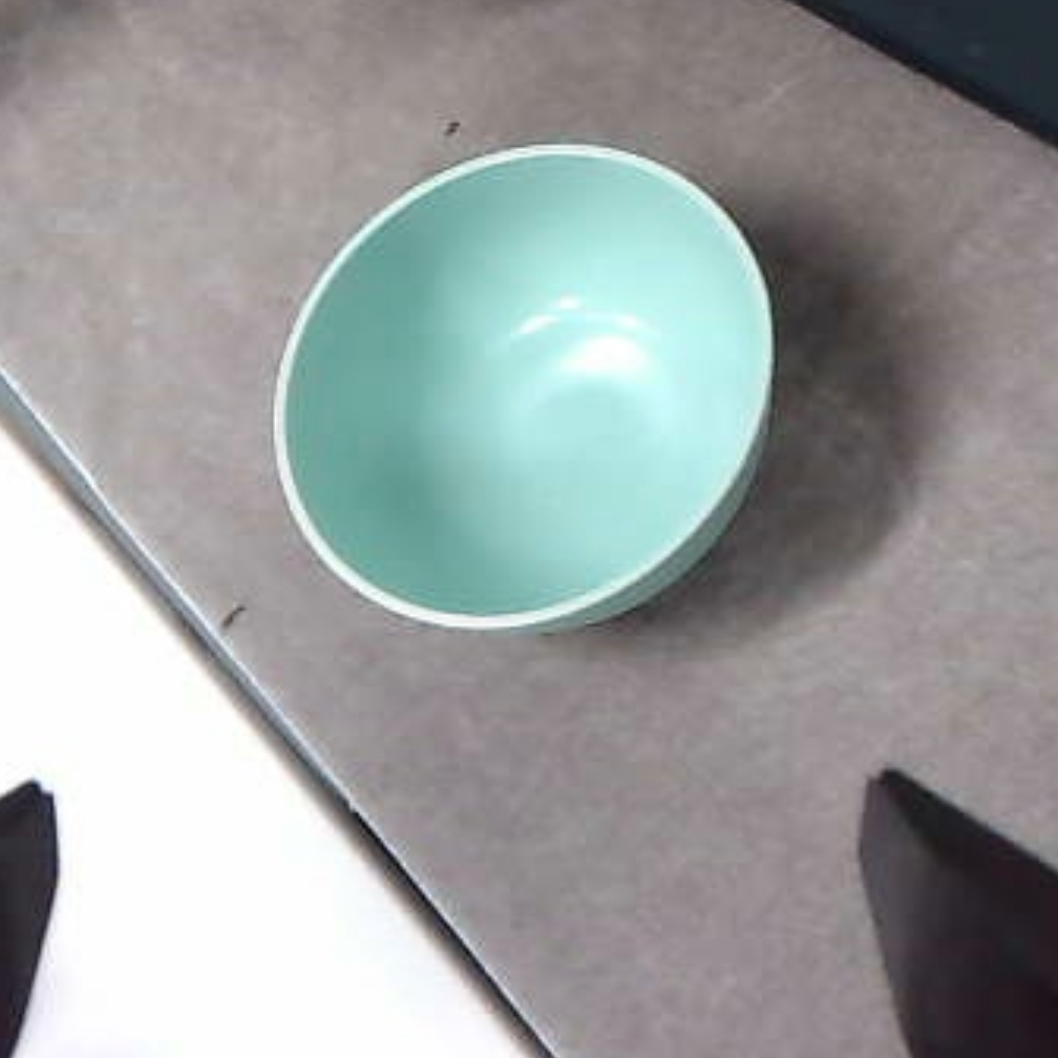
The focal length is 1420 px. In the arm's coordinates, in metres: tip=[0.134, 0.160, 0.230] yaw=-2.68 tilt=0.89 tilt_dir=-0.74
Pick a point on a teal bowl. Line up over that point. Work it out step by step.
Teal bowl: pixel (527, 388)
Spot straight below the gripper: (861, 1019)
Offset right in the picture ≈ -0.067 m
Offset up in the picture ≈ 0.156 m
Picture right, in the arm's axes = (cos(yaw), sin(yaw)) = (cos(-2.68), sin(-2.68)) = (-0.895, -0.445)
Picture up, in the arm's axes = (-sin(yaw), cos(yaw)) = (0.445, -0.895)
Move = offset right × picture right + offset up × picture up = -0.067 × (-0.895, -0.445) + 0.156 × (0.445, -0.895) = (0.129, -0.110) m
Target = tip + move = (0.134, 0.160) + (0.129, -0.110) = (0.263, 0.050) m
Distance to move = √(0.129² + (-0.110)²) = 0.170 m
Lined up to begin with (within 0.02 m)? 0.170 ≥ 0.02, so no
